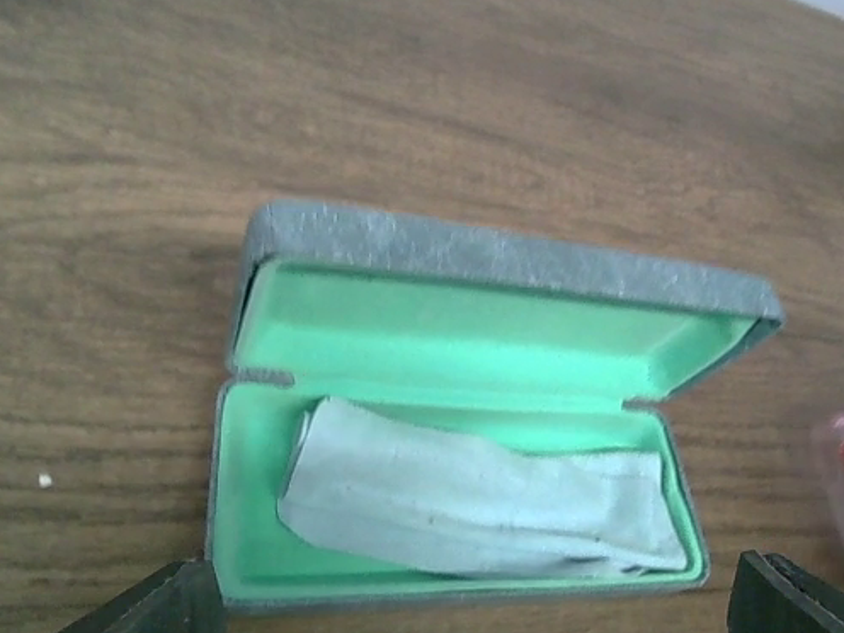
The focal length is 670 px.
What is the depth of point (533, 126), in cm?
35.1
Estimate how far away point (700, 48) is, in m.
0.483
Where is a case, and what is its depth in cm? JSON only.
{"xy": [531, 344], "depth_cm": 22.5}
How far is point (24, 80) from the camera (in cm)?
24.4
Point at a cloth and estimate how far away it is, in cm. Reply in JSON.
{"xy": [429, 501], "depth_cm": 20.6}
